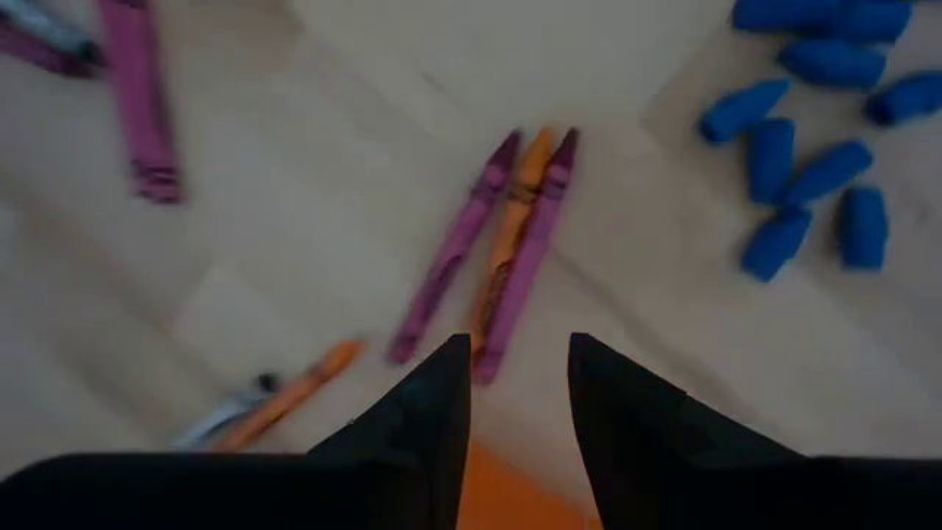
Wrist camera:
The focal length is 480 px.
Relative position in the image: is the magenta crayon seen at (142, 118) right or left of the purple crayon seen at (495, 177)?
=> left
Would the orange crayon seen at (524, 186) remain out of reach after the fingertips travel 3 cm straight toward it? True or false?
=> true
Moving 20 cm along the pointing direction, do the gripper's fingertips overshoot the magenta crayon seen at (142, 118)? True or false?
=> true
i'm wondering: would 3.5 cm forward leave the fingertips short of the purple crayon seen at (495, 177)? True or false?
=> true
